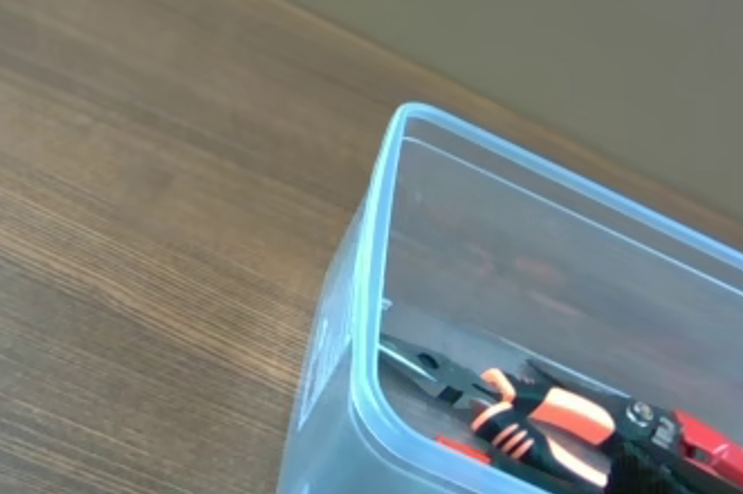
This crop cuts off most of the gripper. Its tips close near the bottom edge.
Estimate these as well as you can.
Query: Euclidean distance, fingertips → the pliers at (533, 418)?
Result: 28.4 cm
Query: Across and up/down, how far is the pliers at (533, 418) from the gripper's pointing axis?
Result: right: 12.6 cm and down: 16.3 cm
